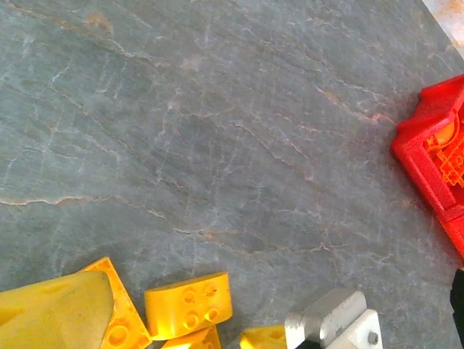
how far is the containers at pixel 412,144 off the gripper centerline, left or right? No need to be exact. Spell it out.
Right fifteen centimetres

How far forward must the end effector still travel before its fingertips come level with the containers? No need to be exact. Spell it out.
Thirty centimetres

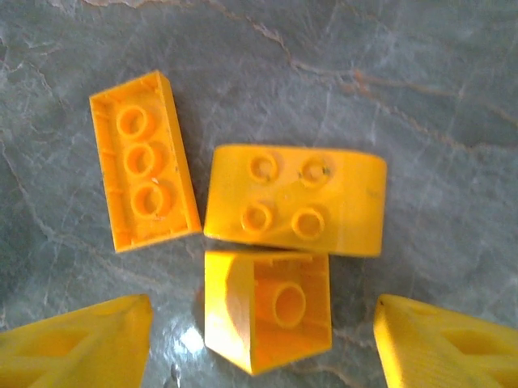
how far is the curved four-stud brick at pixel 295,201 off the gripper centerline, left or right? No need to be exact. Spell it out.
Right one centimetre

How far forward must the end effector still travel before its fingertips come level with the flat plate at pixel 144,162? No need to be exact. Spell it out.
Five centimetres

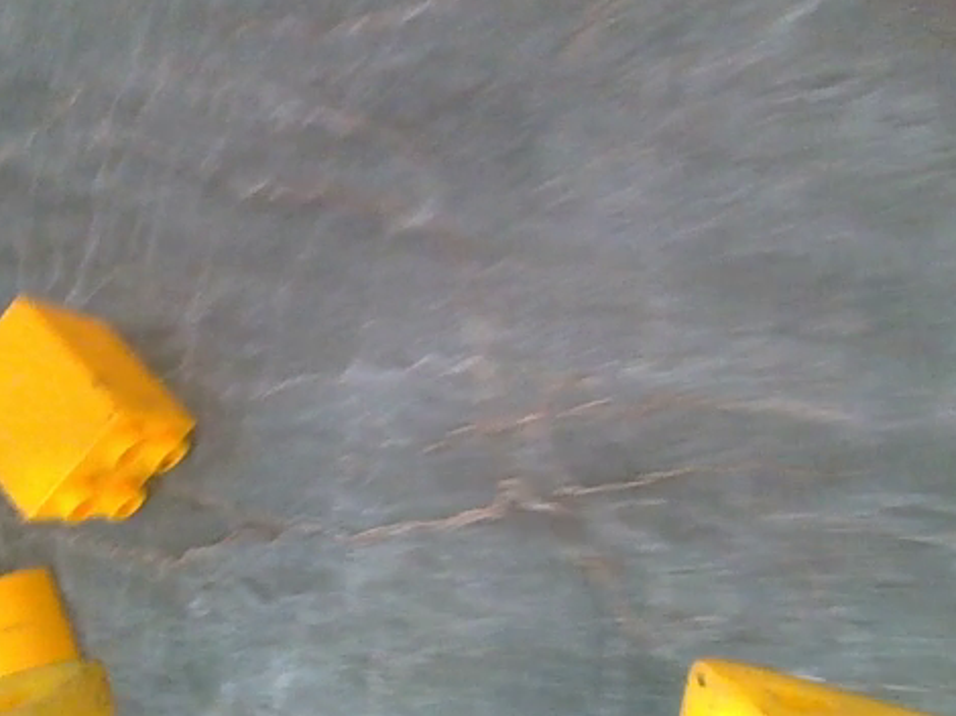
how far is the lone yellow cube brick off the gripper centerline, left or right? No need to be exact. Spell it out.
Left seven centimetres

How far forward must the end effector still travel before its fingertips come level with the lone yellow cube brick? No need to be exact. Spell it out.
Eight centimetres

